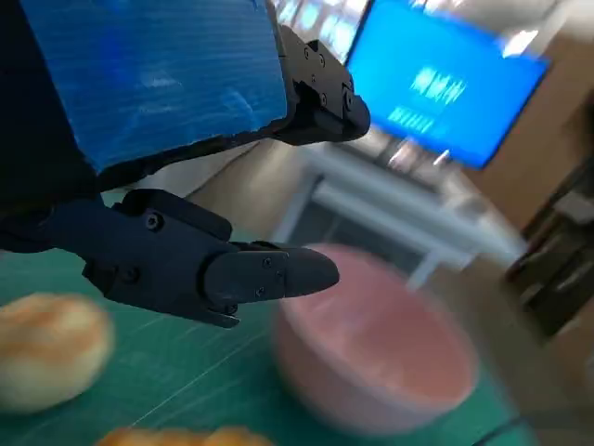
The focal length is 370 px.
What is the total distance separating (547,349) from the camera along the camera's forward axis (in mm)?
2275

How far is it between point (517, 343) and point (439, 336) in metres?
2.276

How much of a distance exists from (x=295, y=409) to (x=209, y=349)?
0.094 m

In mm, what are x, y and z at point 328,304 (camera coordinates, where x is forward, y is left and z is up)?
(404, -36, -87)

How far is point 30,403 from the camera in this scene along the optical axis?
221mm

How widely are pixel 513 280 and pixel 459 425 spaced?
294.3cm

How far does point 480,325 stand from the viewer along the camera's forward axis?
2181 mm

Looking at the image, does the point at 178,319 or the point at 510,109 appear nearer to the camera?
the point at 178,319

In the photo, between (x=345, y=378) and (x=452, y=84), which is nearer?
(x=345, y=378)

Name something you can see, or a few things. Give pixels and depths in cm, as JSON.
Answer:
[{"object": "bowl", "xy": [375, 358], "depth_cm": 38.2}, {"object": "roll", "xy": [46, 347], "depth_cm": 22.2}]

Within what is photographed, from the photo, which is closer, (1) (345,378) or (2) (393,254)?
(1) (345,378)

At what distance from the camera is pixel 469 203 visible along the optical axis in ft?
4.366

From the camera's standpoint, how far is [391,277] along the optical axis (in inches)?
16.55

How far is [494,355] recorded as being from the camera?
1962 mm

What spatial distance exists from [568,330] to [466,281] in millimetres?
675

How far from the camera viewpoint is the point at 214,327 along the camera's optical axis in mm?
358

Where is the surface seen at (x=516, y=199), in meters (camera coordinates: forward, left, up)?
(3.119, -1.906, 0.225)

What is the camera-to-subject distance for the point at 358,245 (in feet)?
4.580
